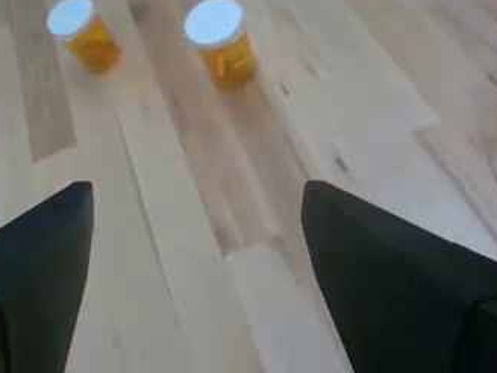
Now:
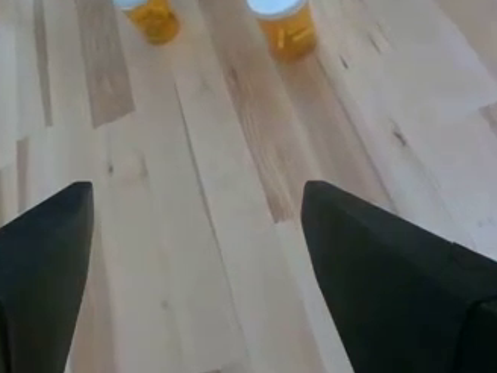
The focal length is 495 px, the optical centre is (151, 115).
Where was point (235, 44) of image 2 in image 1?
[176, 72]
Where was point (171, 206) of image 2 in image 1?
[118, 243]
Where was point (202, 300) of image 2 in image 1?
[152, 342]
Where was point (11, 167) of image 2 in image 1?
out of view
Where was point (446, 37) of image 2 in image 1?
[378, 61]
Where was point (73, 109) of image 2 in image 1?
[12, 144]
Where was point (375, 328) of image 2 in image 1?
on the gripper
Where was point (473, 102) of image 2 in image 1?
[406, 125]
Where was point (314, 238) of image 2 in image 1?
on the gripper
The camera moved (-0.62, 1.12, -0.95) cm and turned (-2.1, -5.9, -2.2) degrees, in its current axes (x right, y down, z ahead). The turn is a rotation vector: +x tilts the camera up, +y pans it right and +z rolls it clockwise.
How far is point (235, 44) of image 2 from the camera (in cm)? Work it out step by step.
Match in image 1: (176, 72)
Lens distortion: small
With the camera's turn undone = (176, 72) rotated by (2.1, 5.9, 2.2) degrees = (230, 55)
Parallax in y = 55 − 44 = 11 px
Pixels from centre = 55 − 115 = -60 px
Depth = (focal length × move down − pixels from centre × move ahead) ÷ parallax = (495 × 1.12 − (-60) × (-0.95)) ÷ 11 = (554.4 − 57) ÷ 11 = 497.4 ÷ 11 = 45.2 cm
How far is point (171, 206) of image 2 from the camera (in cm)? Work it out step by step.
Match in image 1: (118, 243)
Lens distortion: small
With the camera's turn undone = (118, 243) rotated by (2.1, 5.9, 2.2) degrees = (165, 223)
Parallax in y = 223 − 206 = 17 px
Pixels from centre = 223 − 115 = 108 px
Depth = (focal length × move down − pixels from centre × move ahead) ÷ parallax = (495 × 1.12 − 108 × (-0.95)) ÷ 17 = (554.4 − (-102.6)) ÷ 17 = 657 ÷ 17 = 38.6 cm
